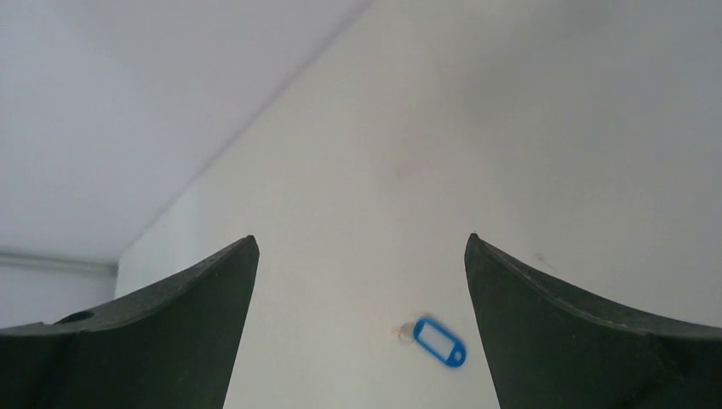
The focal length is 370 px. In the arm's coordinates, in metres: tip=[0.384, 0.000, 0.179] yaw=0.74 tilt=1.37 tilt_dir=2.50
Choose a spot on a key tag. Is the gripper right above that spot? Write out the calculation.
Key tag: pixel (425, 331)
Spot straight below the gripper: (516, 295)
Offset right in the image: about -0.078 m
Offset up in the image: about -0.021 m
Image right, in the arm's axes = (cos(yaw), sin(yaw)) = (cos(0.74), sin(0.74)) = (0.738, 0.674)
Image up, in the arm's axes = (-sin(yaw), cos(yaw)) = (-0.674, 0.738)
Move = offset right * image right + offset up * image up = -0.078 * (0.738, 0.674) + (-0.021) * (-0.674, 0.738) = (-0.043, -0.068) m
Goal = tip + move = (0.384, 0.000) + (-0.043, -0.068) = (0.341, -0.068) m
Length of the move = sqrt((-0.043)^2 + (-0.068)^2) = 0.080 m
Lined up (within 0.02 m)? 0.080 >= 0.02, so no
